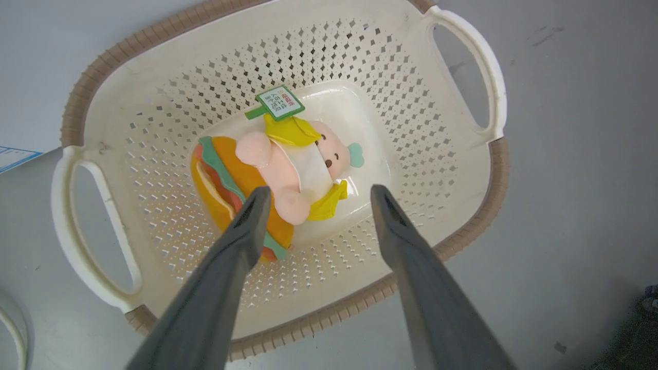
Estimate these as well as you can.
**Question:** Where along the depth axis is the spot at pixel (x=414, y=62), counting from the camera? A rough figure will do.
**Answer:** Approx. 9 in.

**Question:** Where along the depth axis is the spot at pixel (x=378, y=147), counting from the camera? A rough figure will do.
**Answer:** Approx. 13 in.

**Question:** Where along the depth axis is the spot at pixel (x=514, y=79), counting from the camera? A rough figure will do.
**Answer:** Approx. 15 in.

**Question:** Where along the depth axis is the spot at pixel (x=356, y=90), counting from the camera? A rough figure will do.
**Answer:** Approx. 13 in.

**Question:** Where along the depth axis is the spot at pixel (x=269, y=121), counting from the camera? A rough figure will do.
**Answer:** Approx. 10 in.

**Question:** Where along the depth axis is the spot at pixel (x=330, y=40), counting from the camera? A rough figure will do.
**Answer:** Approx. 10 in.

